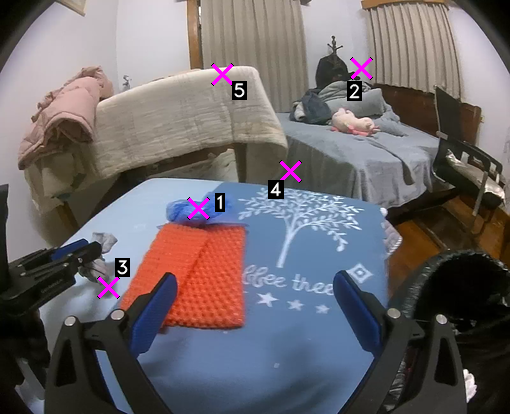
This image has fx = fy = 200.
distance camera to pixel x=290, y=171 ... 1216 mm
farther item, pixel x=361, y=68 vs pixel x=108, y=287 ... pixel x=361, y=68
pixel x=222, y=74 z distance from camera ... 491 mm
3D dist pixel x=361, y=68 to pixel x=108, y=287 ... 3727 mm
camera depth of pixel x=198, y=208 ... 254 mm
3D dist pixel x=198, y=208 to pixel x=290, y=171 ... 1048 mm
